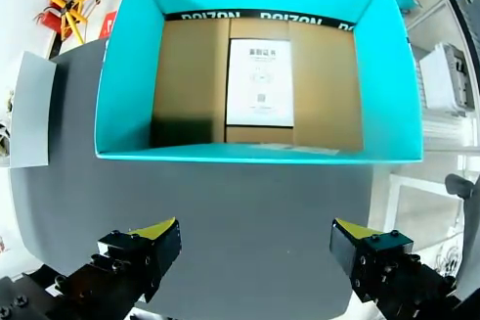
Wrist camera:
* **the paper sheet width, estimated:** 0.111 m
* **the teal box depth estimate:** 0.245 m
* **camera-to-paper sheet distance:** 0.347 m
